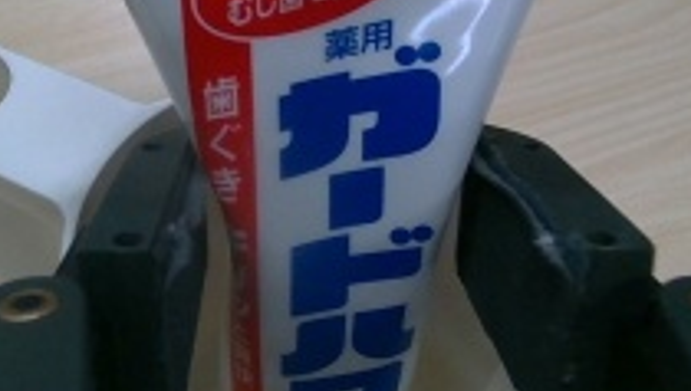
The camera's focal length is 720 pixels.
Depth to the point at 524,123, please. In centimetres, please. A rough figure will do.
Somewhere near 26 centimetres.
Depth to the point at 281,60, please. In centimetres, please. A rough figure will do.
Somewhere near 7 centimetres.
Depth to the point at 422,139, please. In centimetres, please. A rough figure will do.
Somewhere near 8 centimetres.
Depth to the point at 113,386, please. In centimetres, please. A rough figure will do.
Somewhere near 8 centimetres.
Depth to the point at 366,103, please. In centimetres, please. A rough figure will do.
Somewhere near 7 centimetres.
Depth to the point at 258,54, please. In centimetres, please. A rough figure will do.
Somewhere near 7 centimetres.
